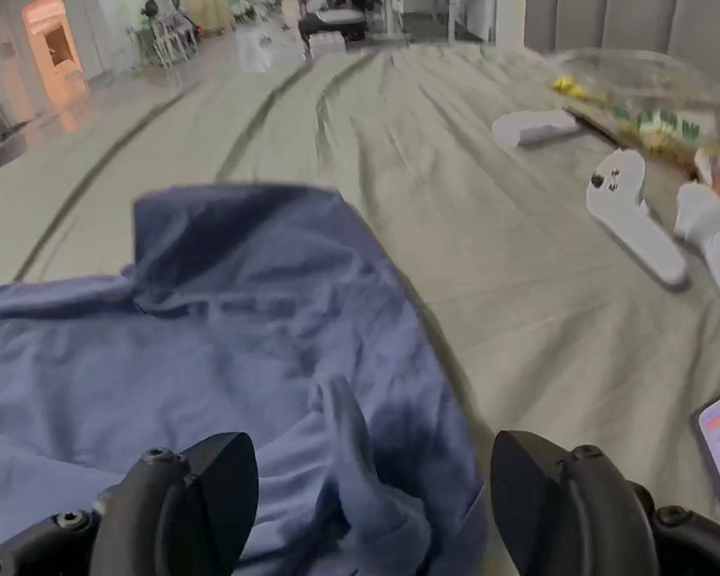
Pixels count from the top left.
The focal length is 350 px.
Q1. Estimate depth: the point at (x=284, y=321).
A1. 21.7 cm.

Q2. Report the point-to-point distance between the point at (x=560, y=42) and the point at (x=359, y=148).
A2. 59.2 cm.

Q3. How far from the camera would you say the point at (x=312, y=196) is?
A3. 27.5 cm.

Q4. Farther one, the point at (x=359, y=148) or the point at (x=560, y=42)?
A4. The point at (x=560, y=42).

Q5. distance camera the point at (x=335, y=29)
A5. 287.0 cm.

